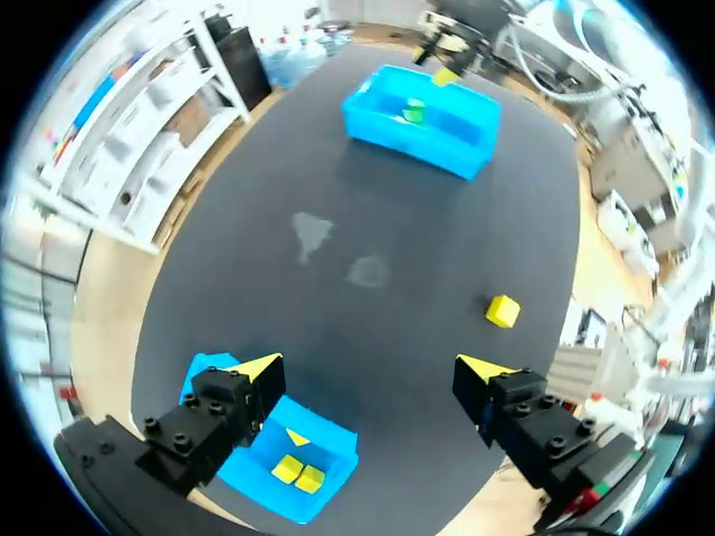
Measured from the camera, the closer of point (x=430, y=324) and point (x=227, y=176) is point (x=430, y=324).
Along the camera's viewing axis, point (x=520, y=297) is 11.6 inches out.
The direct distance between point (x=383, y=188) and point (x=430, y=324) works out to 8.0 inches.
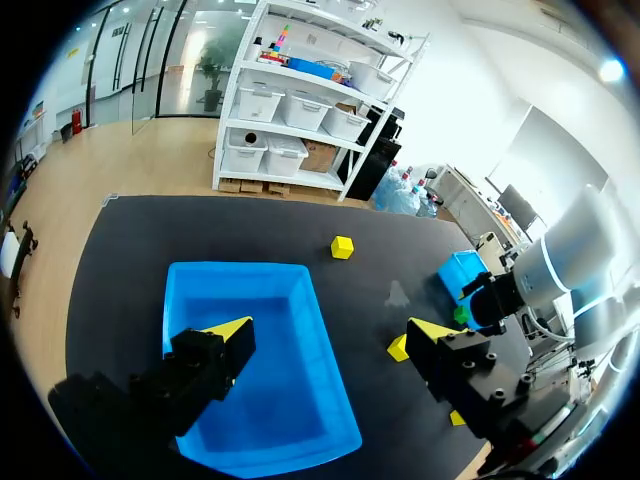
Measured from the camera, the closer of point (x=167, y=288) and point (x=356, y=82) is point (x=167, y=288).
Along the camera's viewing axis, point (x=239, y=223) is 13.9 inches out.
The direct distance between point (x=239, y=223) and point (x=169, y=131) works out to 98.4 inches.
